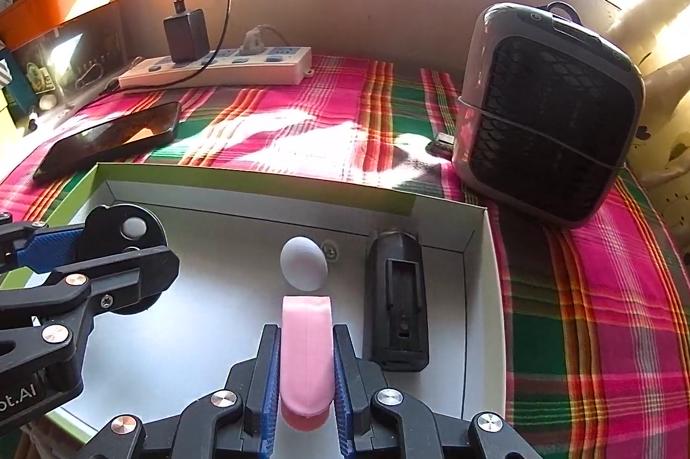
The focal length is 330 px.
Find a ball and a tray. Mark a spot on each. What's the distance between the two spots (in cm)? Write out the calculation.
Ball: at (303, 262), depth: about 14.8 cm
Tray: at (480, 278), depth: about 13.5 cm
Gap in the image plane: about 8.2 cm
Depth gap = 14.8 - 13.5 = 1.3 cm
Straight-line distance = sqrt(gap in the image plane^2 + depth gap^2) = sqrt(8.2^2 + 1.3^2) = 8.3 cm
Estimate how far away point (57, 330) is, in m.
0.061
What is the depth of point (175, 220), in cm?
19.4
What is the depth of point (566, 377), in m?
0.119
